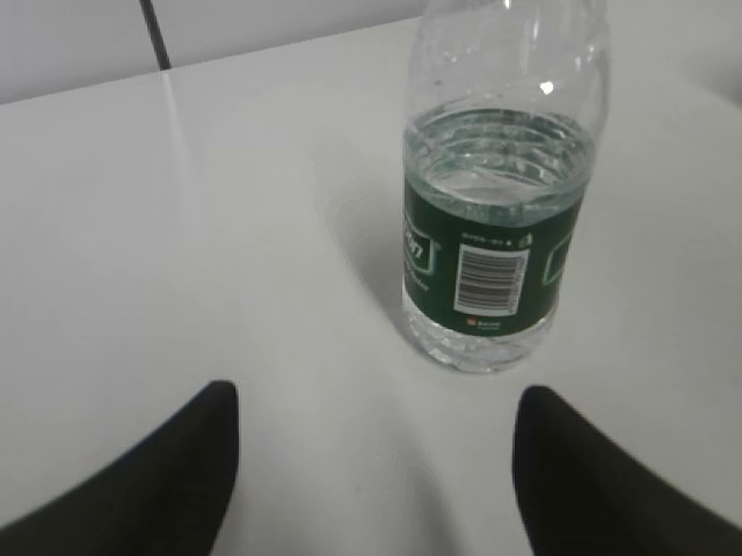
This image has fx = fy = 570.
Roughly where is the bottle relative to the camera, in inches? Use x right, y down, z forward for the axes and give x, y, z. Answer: (3.9, -5.2, 16.0)
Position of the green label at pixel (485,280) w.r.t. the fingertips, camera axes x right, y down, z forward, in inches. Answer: (1.3, -1.0, 2.3)
